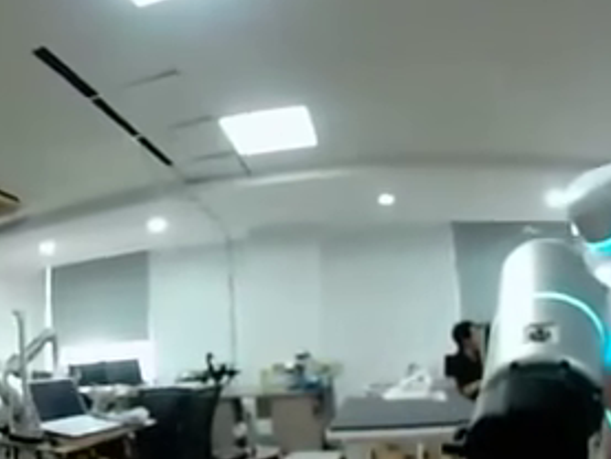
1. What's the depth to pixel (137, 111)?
It's roughly 284.7 cm from the lens.
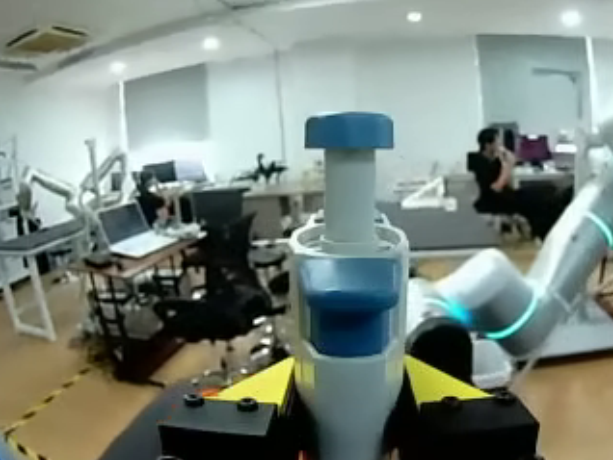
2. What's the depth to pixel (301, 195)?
It's roughly 426.4 cm from the lens.
